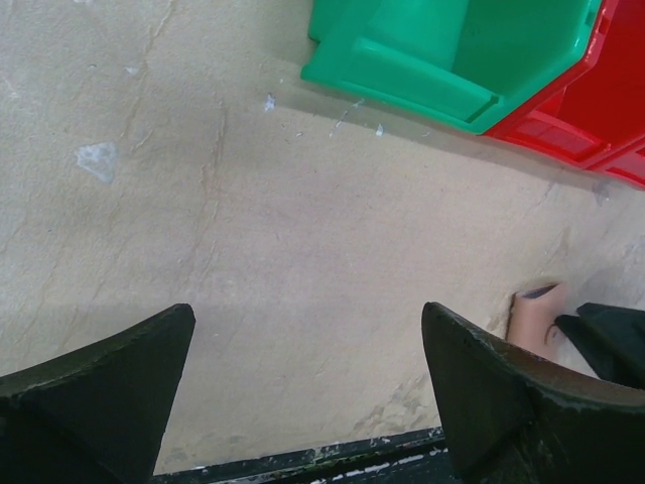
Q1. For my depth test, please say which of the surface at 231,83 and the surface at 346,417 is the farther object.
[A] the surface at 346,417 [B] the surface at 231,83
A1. [A]

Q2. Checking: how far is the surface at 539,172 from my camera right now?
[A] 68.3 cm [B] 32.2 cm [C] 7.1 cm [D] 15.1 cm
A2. [B]

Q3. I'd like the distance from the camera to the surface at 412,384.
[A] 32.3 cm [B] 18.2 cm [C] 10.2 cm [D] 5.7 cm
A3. [A]

